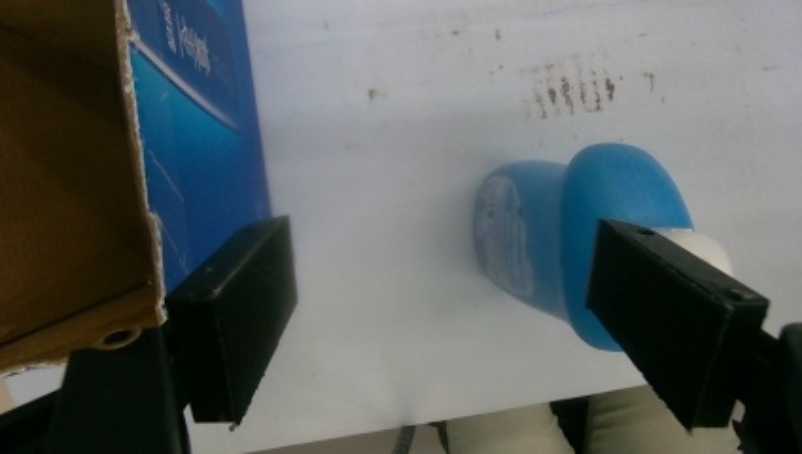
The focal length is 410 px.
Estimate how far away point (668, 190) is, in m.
0.155
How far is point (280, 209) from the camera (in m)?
0.305
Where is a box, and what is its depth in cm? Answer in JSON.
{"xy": [106, 220], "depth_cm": 25.9}
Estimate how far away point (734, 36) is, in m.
0.316
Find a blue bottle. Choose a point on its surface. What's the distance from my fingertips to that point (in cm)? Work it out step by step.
Where the fingertips would meet: pixel (436, 254), depth ≈ 11.4 cm
Blue bottle: pixel (543, 201), depth ≈ 18.3 cm
Forward = object depth − fingertip depth = 18.3 − 11.4 = 6.9 cm
Right of the fingertips ≈ 5.4 cm
Down from the fingertips ≈ -1.9 cm
Total distance = √(forward² + right² + down²) = √(6.9² + 5.4² + (-1.9)²) = 9.0 cm
